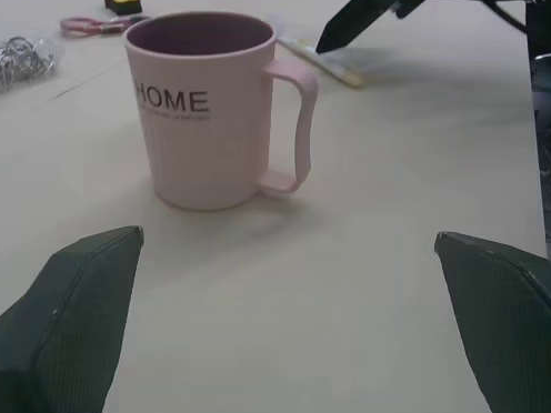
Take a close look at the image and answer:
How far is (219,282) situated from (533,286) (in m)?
0.16

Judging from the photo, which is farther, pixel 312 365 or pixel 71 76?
pixel 71 76

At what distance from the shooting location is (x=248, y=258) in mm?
230

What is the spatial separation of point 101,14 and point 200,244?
51.6 cm

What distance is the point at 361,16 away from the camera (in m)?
0.40

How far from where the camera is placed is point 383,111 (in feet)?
1.20

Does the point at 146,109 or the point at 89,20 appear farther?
the point at 89,20

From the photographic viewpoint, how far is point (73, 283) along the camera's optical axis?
0.07 m

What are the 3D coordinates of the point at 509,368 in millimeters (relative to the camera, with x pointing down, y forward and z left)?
(27, 74, -40)

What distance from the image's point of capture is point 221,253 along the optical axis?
0.23 metres

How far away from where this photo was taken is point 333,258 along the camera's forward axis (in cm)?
23.1

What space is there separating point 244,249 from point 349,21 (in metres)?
0.27

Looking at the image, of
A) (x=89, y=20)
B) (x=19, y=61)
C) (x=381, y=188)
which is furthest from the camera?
(x=89, y=20)

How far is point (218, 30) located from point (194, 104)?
0.241 feet

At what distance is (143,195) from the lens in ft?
0.89

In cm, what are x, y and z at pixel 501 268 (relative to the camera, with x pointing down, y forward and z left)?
(1.1, 7.8, -4.0)

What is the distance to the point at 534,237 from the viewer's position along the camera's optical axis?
249mm

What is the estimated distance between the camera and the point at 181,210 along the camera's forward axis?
0.850 ft

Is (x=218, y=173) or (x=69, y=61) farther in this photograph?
(x=69, y=61)

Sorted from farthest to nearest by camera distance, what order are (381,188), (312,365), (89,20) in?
1. (89,20)
2. (381,188)
3. (312,365)

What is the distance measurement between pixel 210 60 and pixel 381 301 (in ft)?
0.45

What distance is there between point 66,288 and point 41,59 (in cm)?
41.1

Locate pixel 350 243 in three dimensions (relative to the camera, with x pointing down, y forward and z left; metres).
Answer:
(0.020, 0.240, -0.041)
